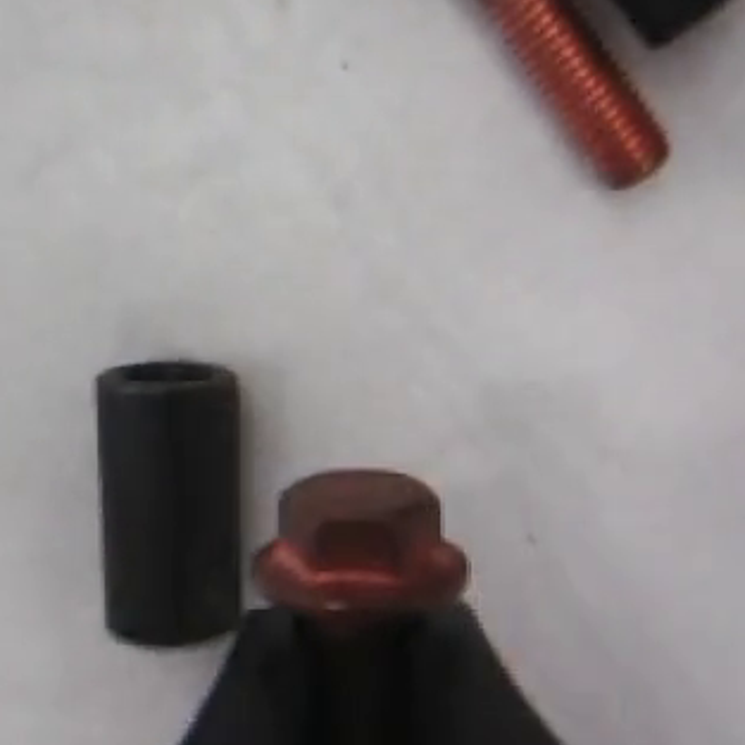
Between the copper-coloured bolt and the short black sleeve, the one that lies farther from the camera is the short black sleeve.
